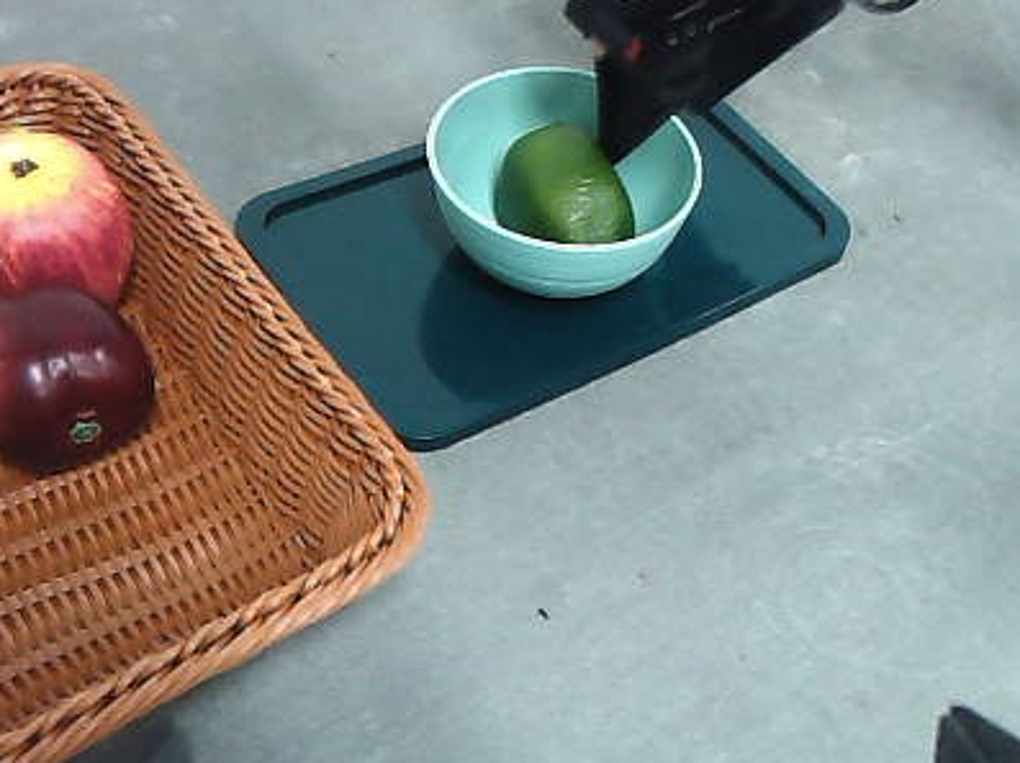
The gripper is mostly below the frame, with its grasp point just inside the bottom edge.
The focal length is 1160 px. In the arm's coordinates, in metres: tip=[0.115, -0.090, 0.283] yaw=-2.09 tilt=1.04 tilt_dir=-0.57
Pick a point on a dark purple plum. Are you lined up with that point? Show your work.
Dark purple plum: pixel (52, 378)
Where the gripper would land if it went straight down: below the image
Error right in the image ≈ -0.161 m
Error up in the image ≈ 0.220 m
Image right, in the arm's axes = (cos(yaw), sin(yaw)) = (cos(-2.09), sin(-2.09)) = (-0.496, -0.868)
Image up, in the arm's axes = (-sin(yaw), cos(yaw)) = (0.868, -0.496)
Move = error right × image right + error up × image up = -0.161 × (-0.496, -0.868) + 0.220 × (0.868, -0.496) = (0.271, 0.031) m
Target = tip + move = (0.115, -0.090) + (0.271, 0.031) = (0.386, -0.059) m
Length of the move = √(0.271² + 0.031²) = 0.273 m
Lined up (within 0.02 m)? 0.273 ≥ 0.02, so no
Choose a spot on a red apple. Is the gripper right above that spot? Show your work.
Red apple: pixel (34, 214)
Where the gripper would land if it went straight down: below the image
Error right in the image ≈ -0.179 m
Error up in the image ≈ 0.281 m
Image right, in the arm's axes = (cos(yaw), sin(yaw)) = (cos(-2.09), sin(-2.09)) = (-0.496, -0.868)
Image up, in the arm's axes = (-sin(yaw), cos(yaw)) = (0.868, -0.496)
Move = error right × image right + error up × image up = -0.179 × (-0.496, -0.868) + 0.281 × (0.868, -0.496) = (0.333, 0.016) m
Target = tip + move = (0.115, -0.090) + (0.333, 0.016) = (0.448, -0.074) m
Length of the move = √(0.333² + 0.016²) = 0.333 m
Lined up (within 0.02 m)? 0.333 ≥ 0.02, so no
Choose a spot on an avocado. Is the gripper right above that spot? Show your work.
Avocado: pixel (569, 186)
Where the gripper would land if it went straight down: below the image
Error right in the image ≈ 0.016 m
Error up in the image ≈ 0.351 m
Image right, in the arm's axes = (cos(yaw), sin(yaw)) = (cos(-2.09), sin(-2.09)) = (-0.496, -0.868)
Image up, in the arm's axes = (-sin(yaw), cos(yaw)) = (0.868, -0.496)
Move = error right × image right + error up × image up = 0.016 × (-0.496, -0.868) + 0.351 × (0.868, -0.496) = (0.297, -0.188) m
Target = tip + move = (0.115, -0.090) + (0.297, -0.188) = (0.412, -0.278) m
Length of the move = √(0.297² + (-0.188)²) = 0.352 m
Lined up (within 0.02 m)? 0.352 ≥ 0.02, so no
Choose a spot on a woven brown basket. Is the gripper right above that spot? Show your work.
Woven brown basket: pixel (245, 517)
Where the gripper would land if it went straight down: below the image
Error right in the image ≈ -0.100 m
Error up in the image ≈ 0.204 m
Image right, in the arm's axes = (cos(yaw), sin(yaw)) = (cos(-2.09), sin(-2.09)) = (-0.496, -0.868)
Image up, in the arm's axes = (-sin(yaw), cos(yaw)) = (0.868, -0.496)
Move = error right × image right + error up × image up = -0.100 × (-0.496, -0.868) + 0.204 × (0.868, -0.496) = (0.227, -0.014) m
Target = tip + move = (0.115, -0.090) + (0.227, -0.014) = (0.342, -0.104) m
Length of the move = √(0.227² + (-0.014)²) = 0.227 m
Lined up (within 0.02 m)? 0.227 ≥ 0.02, so no
